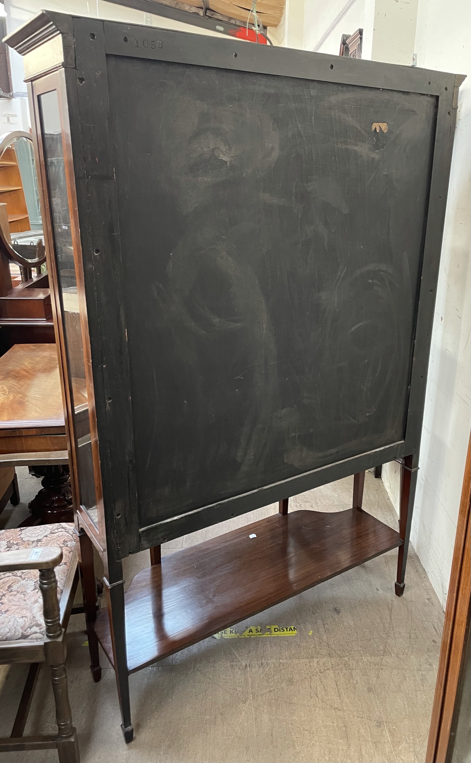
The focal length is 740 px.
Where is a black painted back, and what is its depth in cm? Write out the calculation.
Pixel: (264, 273)
Edges: (252, 487), (275, 78)
Size in the image = sqrt((275 - 252)**2 + (487 - 78)**2) = 410 px
Real size ~ 108.1 cm
Depth = focal length * real size / size in the image = 740 * 108.1 / 410 = 195.1 cm
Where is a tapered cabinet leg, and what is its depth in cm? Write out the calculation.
Pixel: (120, 653)
Edges: (114, 584), (126, 743)
Size in the image = sqrt((126 - 114)**2 + (743 - 584)**2) = 159 px
Real size ~ 43.0 cm
Depth = focal length * real size / size in the image = 740 * 43.0 / 159 = 200.1 cm
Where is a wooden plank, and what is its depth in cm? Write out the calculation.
Pixel: (240, 577)
Edges: (98, 637), (377, 520)
Size in the image = sqrt((377 - 98)**2 + (637 - 520)**2) = 303 px
Real size ~ 99.9 cm
Depth = focal length * real size / size in the image = 740 * 99.9 / 303 = 244.0 cm
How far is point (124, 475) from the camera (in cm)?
187.4
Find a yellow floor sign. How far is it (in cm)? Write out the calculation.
Pixel: (257, 632)
Edges: (213, 636), (296, 629)
Size in the image = sqrt((296 - 213)**2 + (636 - 629)**2) = 83 px
Real size ~ 28.7 cm
Depth = focal length * real size / size in the image = 740 * 28.7 / 83 = 255.9 cm
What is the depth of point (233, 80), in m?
1.758
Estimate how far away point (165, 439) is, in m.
1.925
